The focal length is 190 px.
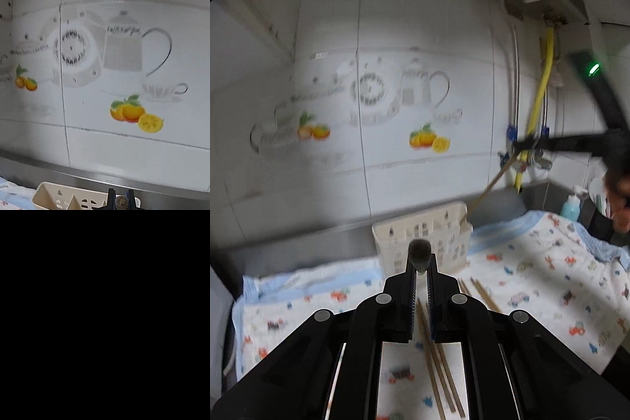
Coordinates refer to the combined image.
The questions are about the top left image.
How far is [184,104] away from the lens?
29.9cm

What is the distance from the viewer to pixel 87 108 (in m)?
0.360

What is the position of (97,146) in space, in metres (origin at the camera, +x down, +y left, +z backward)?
(0.088, 0.016, -0.385)

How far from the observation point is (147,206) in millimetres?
372

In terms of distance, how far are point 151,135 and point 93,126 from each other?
11.5cm

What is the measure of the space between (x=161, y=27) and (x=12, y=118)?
39.1 cm

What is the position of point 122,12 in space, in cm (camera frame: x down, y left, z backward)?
(-15.6, -2.5, -28.2)

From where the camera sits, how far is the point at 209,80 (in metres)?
0.272

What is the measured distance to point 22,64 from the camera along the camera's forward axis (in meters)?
0.373

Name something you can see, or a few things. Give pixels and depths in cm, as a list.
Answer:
- holder (58, 202): 34.3 cm

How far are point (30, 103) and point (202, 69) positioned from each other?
0.353 metres

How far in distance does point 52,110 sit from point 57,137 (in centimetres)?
6.5

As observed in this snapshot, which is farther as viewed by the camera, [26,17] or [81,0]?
[26,17]

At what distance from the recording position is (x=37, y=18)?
1.073 ft

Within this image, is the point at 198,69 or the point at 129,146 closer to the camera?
the point at 198,69

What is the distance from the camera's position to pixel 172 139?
0.327 meters

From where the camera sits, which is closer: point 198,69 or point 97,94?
point 198,69

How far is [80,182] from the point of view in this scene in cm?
40.0
